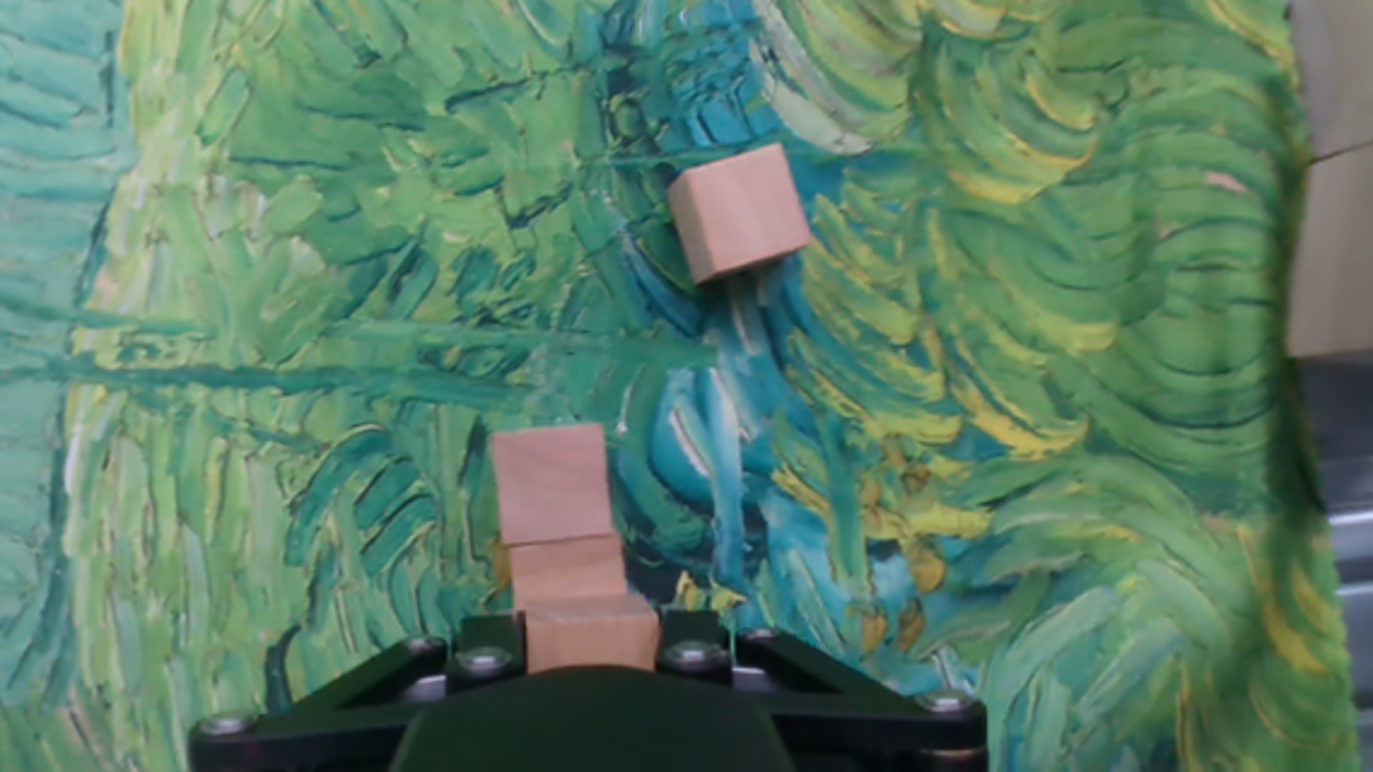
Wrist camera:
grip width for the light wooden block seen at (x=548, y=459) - 2.9 centimetres.
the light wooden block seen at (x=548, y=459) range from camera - 29.6 centimetres.
